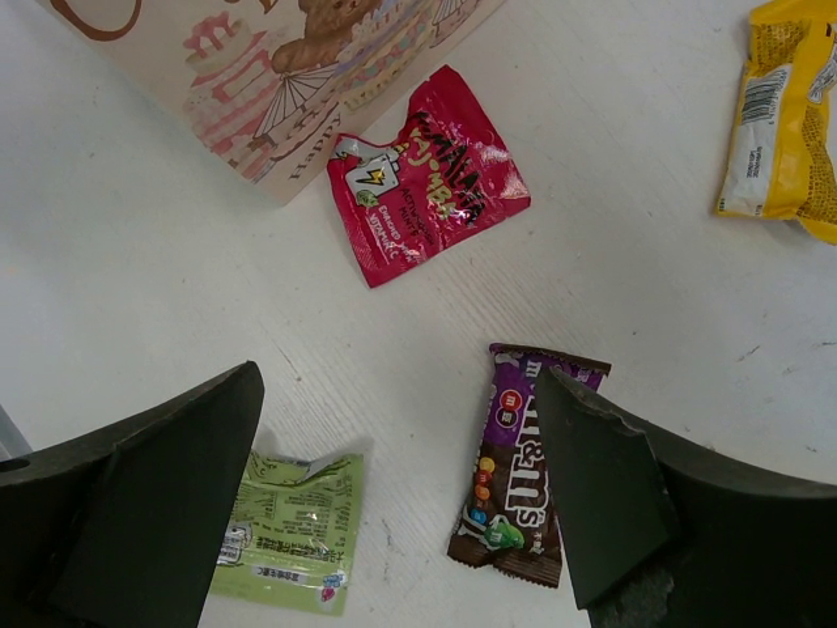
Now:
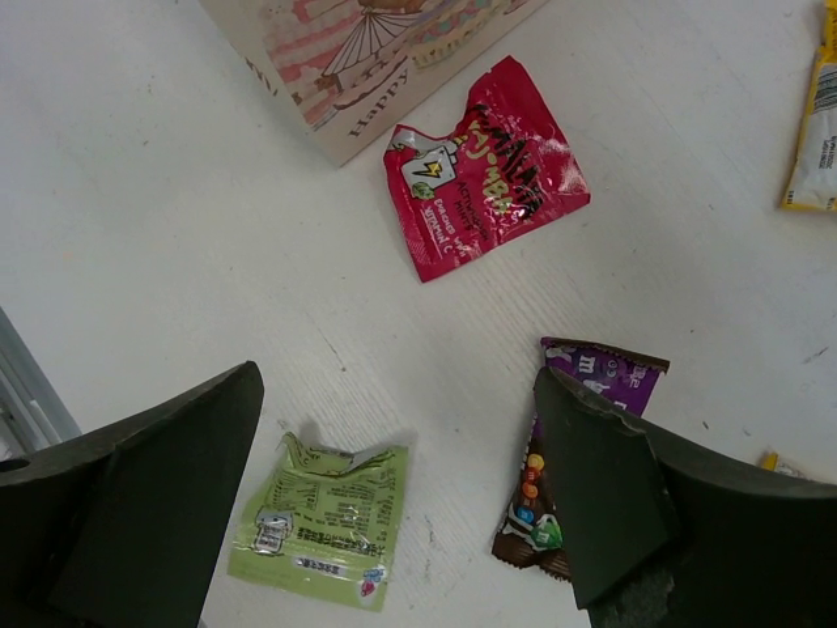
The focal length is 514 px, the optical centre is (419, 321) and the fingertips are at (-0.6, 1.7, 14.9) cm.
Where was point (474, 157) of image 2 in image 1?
[416, 164]
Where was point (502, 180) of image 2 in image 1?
[445, 186]
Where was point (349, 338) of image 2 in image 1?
[304, 348]
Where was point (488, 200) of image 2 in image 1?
[432, 206]
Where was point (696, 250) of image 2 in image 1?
[636, 256]
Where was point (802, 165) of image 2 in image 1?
[732, 174]
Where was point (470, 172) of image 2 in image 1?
[412, 178]
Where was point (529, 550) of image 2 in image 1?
[483, 549]
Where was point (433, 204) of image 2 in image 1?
[378, 211]
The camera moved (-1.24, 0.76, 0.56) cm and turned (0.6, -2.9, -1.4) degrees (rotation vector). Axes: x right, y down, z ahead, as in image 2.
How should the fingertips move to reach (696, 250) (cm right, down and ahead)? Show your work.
Match in image 1: (636, 256)
Lens distortion: small
Without the rotation = (636, 256) rotated by (-0.6, 2.9, 1.4) degrees = (669, 266)
Shift in x = 669 - 696 = -27 px
Pixels from centre = 669 - 419 = 250 px
Depth = (focal length * move right - pixels from centre * move ahead) / shift = (514 * (-1.24) - 250 * 0.56) / (-27) = (-637.36 - 140) / (-27) = -777.36 / (-27) = 28.8 cm
Right of the camera: about 15.7 cm
Down from the camera: about -4.0 cm
From the fingertips = (right, down, depth) - fingertips = (15.7, -4.0, 28.8) - (-0.6, 1.7, 14.9) = (16.3, -5.7, 13.9) cm
Would the fingertips close on that exact spot? no
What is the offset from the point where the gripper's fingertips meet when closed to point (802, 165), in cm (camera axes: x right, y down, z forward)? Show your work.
Match in image 1: (732, 174)
Lens distortion: small
Without the rotation = (732, 174) rotated by (-0.6, 2.9, 1.4) degrees = (771, 183)
Shift in x = 771 - 802 = -31 px
Pixels from centre = 771 - 419 = 352 px
Depth = (focal length * move right - pixels from centre * move ahead) / shift = (514 * (-1.24) - 352 * 0.56) / (-31) = (-637.36 - 197.12) / (-31) = -834.48 / (-31) = 26.9 cm
Right of the camera: about 20.4 cm
Down from the camera: about -8.3 cm
From the fingertips = (right, down, depth) - fingertips = (20.4, -8.3, 26.9) - (-0.6, 1.7, 14.9) = (21.0, -10.0, 12.0) cm
Would the fingertips close on that exact spot? no
